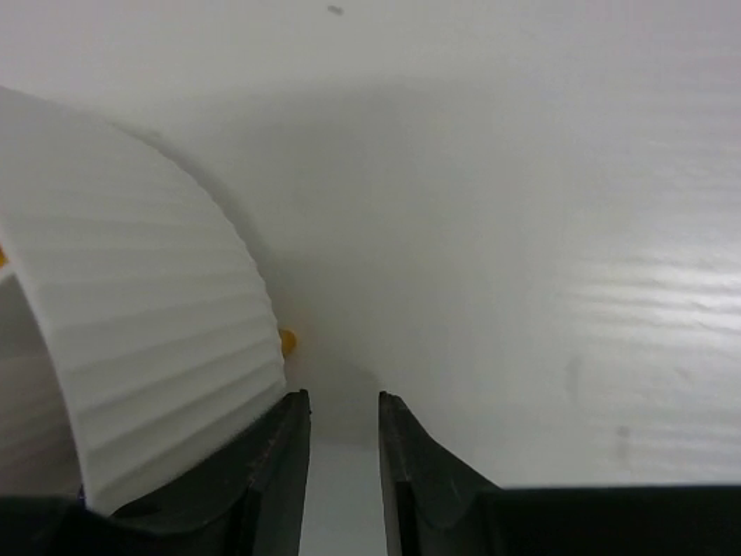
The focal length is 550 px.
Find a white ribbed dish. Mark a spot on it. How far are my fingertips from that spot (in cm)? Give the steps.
Where the fingertips would meet: pixel (341, 405), depth ≈ 14.9 cm
White ribbed dish: pixel (144, 287), depth ≈ 9.1 cm
Ahead = object depth − fingertip depth = 9.1 − 14.9 = -5.8 cm
Right of the fingertips ≈ -3.0 cm
Down from the fingertips ≈ -2.7 cm
Straight-line distance = √(ahead² + right² + down²) = √((-5.8)² + (-3.0)² + (-2.7)²) = 7.1 cm
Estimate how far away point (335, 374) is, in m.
0.17
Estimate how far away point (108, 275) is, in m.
0.09
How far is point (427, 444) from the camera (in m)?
0.10
